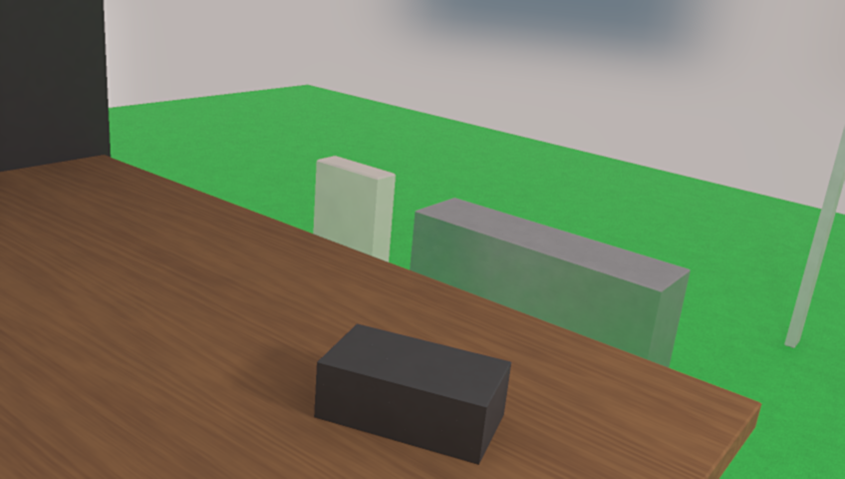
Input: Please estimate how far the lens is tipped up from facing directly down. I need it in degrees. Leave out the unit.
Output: 70
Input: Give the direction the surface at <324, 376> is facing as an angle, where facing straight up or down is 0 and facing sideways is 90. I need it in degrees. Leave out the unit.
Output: 90
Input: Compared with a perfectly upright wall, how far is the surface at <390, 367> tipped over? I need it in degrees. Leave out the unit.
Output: 90
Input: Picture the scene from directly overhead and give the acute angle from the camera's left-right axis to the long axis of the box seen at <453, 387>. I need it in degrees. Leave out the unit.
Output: 20
